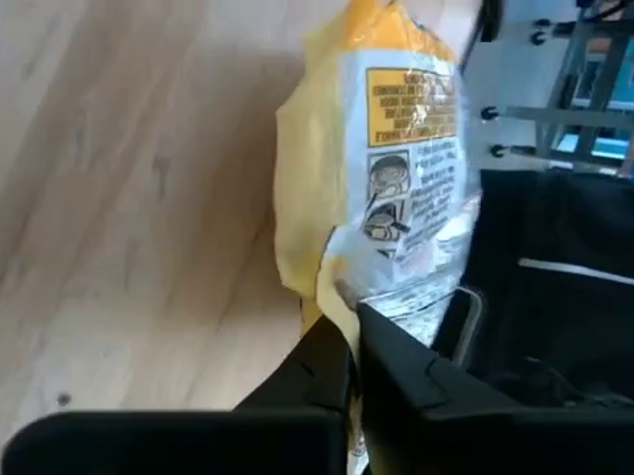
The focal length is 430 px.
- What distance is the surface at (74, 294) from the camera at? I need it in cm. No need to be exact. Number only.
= 9
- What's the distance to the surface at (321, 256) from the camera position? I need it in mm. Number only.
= 89
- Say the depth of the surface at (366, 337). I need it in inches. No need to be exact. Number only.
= 3
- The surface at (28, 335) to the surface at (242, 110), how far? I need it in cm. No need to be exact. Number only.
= 7
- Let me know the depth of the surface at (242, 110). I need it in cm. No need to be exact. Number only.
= 12
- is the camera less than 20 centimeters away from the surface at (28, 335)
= Yes.
